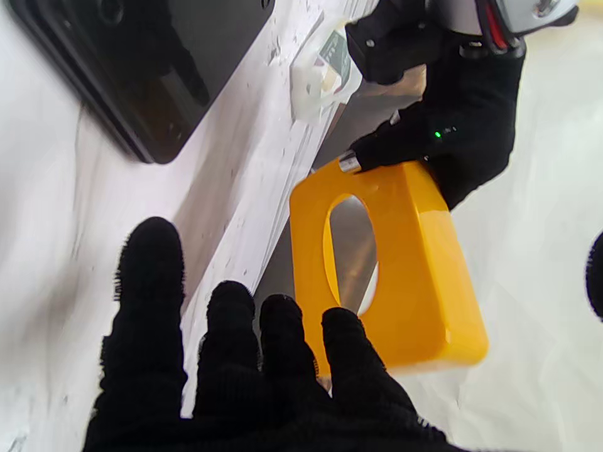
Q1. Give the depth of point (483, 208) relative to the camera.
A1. 65.0 cm

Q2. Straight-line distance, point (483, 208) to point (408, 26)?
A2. 55.2 cm

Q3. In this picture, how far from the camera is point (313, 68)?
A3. 38.6 cm

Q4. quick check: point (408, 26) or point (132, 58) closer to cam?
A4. point (132, 58)

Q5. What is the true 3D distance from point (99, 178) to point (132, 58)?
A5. 6.7 cm

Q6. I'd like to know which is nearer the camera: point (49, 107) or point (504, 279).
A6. point (49, 107)

